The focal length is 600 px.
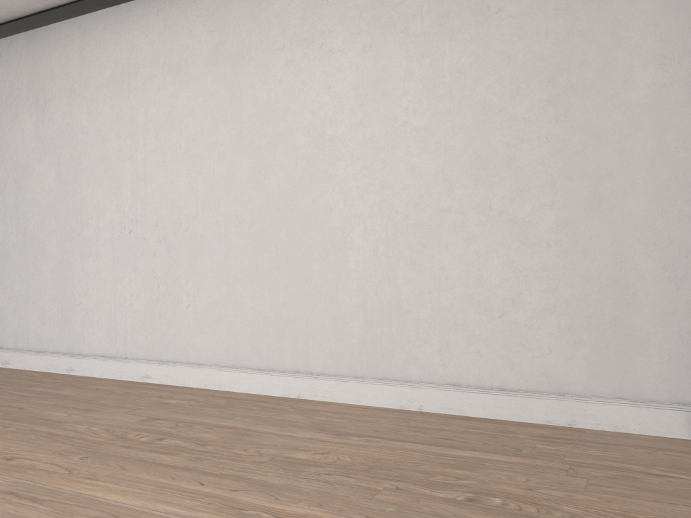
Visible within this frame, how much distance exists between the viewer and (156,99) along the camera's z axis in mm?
3766

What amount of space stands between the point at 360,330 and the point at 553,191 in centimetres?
117

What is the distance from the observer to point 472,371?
285cm

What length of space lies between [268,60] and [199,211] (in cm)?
97

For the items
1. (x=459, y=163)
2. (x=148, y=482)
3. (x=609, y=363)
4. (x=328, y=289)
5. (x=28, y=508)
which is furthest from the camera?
(x=328, y=289)

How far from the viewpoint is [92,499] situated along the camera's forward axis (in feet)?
6.03

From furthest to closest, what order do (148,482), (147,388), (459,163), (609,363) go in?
(147,388)
(459,163)
(609,363)
(148,482)

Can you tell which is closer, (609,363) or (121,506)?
(121,506)

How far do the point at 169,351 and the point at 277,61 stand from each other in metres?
1.85

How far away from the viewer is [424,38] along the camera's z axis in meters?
2.97

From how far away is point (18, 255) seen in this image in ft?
14.3

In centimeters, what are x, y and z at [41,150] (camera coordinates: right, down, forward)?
(-216, -81, 426)

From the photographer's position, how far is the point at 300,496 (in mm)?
1845

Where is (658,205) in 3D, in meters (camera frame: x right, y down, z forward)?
(1.31, -0.25, 2.50)

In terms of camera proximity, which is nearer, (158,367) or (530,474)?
(530,474)

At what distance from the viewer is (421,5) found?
2.97 meters

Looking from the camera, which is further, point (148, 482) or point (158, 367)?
point (158, 367)

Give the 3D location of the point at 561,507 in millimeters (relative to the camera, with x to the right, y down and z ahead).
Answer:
(629, 710, 1745)

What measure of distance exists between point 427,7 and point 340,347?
5.84 ft

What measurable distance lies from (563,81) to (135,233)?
2671mm

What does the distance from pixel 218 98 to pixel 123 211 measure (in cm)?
100

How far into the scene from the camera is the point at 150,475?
205 centimetres

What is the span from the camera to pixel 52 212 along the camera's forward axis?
4.20 m
